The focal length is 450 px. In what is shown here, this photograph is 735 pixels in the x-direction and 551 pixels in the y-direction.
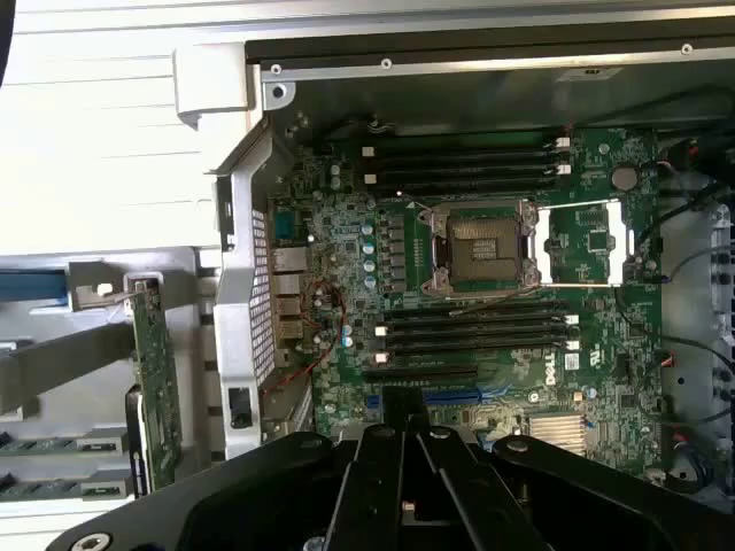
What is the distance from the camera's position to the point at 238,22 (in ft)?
1.19

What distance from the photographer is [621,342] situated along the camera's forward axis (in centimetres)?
36.0

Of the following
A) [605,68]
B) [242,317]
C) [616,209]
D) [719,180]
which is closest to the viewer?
[242,317]

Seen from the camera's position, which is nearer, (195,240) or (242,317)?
(242,317)

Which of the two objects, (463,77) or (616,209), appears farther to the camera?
(616,209)

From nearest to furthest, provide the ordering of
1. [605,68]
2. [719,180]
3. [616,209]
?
[605,68] → [616,209] → [719,180]

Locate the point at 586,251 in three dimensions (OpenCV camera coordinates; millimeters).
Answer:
(174, -23, 356)

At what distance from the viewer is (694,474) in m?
0.36

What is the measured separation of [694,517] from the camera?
0.259 ft

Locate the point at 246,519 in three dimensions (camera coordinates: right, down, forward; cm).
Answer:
(-2.4, 4.8, 9.0)

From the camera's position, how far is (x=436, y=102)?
27.8cm

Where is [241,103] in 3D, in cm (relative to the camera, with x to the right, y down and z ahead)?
(-5.6, -8.0, 20.2)

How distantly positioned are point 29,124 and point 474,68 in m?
0.37

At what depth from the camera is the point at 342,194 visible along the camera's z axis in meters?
0.35

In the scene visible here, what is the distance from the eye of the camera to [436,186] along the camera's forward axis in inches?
13.86

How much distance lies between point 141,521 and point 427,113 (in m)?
0.28

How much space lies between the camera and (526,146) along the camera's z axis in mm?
351

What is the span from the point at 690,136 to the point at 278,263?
33.7cm

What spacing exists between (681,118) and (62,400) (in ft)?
1.77

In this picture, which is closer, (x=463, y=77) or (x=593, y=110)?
(x=463, y=77)

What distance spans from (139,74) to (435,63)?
28.0 cm

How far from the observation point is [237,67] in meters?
0.20

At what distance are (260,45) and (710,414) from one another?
436 mm
